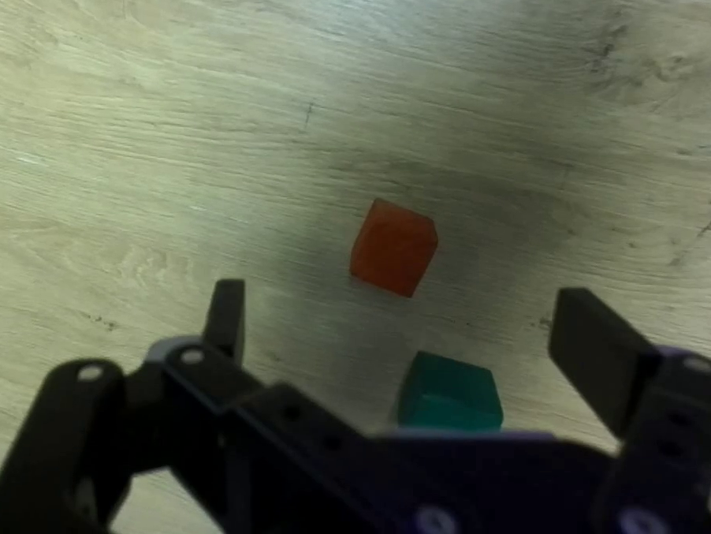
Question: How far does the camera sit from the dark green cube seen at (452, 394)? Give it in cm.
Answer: 35.6 centimeters, roughly.

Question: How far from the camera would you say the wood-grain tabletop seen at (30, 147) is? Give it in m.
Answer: I'd estimate 0.384 meters.

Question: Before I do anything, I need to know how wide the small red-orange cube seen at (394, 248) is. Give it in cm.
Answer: The small red-orange cube seen at (394, 248): about 4.5 centimeters.

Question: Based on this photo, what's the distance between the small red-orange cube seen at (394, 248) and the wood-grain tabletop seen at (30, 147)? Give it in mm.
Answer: Around 247 millimeters.

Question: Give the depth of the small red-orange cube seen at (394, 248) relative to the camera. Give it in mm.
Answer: I'd estimate 337 millimeters.

